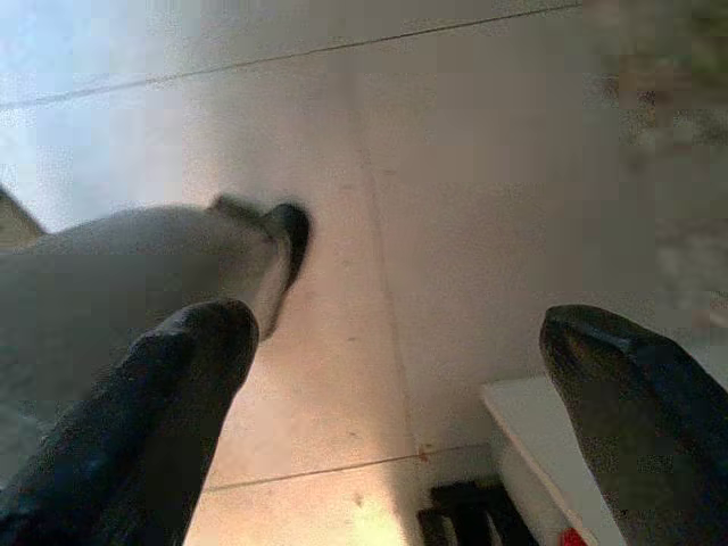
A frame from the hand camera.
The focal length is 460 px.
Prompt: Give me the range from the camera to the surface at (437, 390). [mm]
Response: 651 mm

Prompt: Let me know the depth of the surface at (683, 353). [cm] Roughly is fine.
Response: 7 cm

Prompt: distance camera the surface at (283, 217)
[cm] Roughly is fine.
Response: 61 cm

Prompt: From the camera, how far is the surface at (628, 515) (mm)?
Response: 75 mm

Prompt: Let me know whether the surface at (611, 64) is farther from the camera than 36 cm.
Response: yes

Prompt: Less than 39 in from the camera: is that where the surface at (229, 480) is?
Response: yes

